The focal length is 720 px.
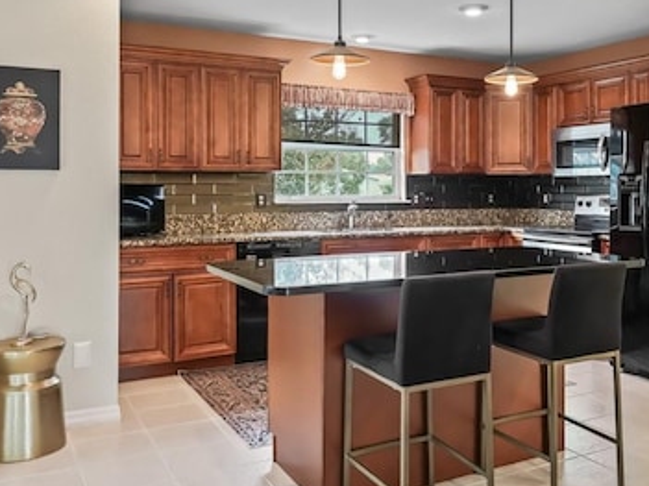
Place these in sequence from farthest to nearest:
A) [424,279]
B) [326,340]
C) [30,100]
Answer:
[30,100], [326,340], [424,279]

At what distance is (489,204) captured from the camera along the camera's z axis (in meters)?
6.88

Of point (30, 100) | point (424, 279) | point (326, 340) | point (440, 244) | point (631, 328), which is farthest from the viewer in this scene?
point (440, 244)

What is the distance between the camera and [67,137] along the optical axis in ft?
12.5

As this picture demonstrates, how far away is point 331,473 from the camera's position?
2894 mm

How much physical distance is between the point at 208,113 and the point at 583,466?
3.44 metres

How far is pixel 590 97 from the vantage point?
219 inches

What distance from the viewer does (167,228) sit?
18.1 feet

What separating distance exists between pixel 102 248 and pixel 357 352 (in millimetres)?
1801

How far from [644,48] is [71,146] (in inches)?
166

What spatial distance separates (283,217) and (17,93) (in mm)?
2613

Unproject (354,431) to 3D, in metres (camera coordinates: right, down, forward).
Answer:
(0.13, 0.75, 2.94)

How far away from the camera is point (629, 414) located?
384 cm

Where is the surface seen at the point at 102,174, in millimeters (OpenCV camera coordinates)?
(-1162, -370, 3908)

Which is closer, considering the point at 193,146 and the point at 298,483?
the point at 298,483

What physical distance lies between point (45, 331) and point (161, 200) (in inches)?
64.7

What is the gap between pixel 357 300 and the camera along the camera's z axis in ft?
9.57

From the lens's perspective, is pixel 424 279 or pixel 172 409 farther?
pixel 172 409

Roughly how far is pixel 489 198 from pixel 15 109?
448cm

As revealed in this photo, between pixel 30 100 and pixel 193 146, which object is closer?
pixel 30 100

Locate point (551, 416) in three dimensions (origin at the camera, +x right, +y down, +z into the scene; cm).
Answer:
(87, 66, 273)

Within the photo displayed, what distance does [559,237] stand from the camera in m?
5.51

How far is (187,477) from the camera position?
10.7 ft
